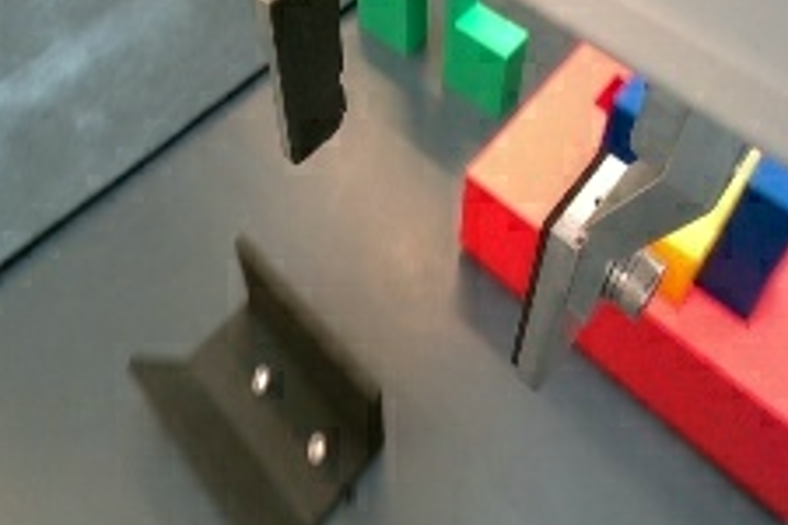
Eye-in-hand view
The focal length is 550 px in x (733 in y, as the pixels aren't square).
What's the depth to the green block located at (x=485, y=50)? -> It's about 0.419 m away.
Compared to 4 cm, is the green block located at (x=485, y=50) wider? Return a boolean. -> True
